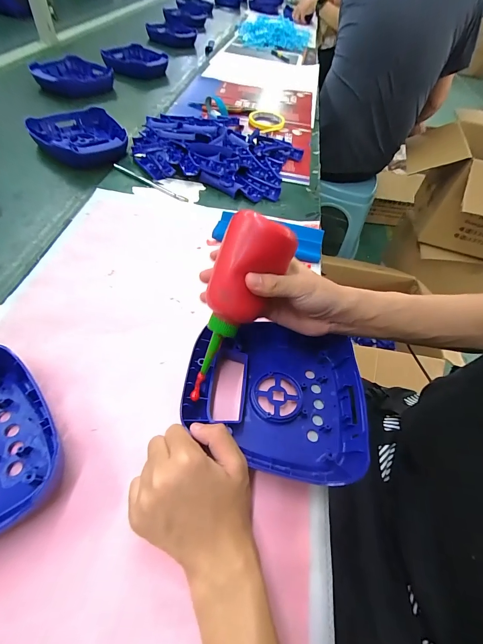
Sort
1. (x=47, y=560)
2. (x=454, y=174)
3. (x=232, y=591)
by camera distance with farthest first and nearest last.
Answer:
1. (x=454, y=174)
2. (x=47, y=560)
3. (x=232, y=591)

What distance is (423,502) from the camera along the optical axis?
346 millimetres

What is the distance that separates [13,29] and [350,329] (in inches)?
73.25

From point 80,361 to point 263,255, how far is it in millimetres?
237

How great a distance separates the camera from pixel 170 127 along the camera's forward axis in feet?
2.14

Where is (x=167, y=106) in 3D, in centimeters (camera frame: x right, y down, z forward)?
(-19.7, -57.2, 80.7)

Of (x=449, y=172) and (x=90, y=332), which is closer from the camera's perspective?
(x=90, y=332)

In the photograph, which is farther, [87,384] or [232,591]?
[87,384]

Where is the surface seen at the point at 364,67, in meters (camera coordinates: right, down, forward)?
(0.424, -0.880, 1.053)

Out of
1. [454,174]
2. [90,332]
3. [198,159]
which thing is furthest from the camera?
[454,174]

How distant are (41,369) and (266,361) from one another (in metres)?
0.25

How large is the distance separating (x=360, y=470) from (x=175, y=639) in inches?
7.39

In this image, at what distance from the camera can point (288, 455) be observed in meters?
0.30

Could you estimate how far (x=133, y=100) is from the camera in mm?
872

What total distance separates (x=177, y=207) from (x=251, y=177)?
16.6cm

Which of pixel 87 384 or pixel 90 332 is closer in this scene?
pixel 87 384

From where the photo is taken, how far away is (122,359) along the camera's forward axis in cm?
35.0

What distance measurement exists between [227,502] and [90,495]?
131mm

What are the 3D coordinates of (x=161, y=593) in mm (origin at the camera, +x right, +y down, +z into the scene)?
(-61, 210, 235)

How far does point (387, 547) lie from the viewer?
0.36 meters

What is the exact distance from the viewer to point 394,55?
104.4 centimetres

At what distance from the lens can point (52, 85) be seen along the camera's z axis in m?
0.79

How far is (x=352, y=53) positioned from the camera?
1031 millimetres
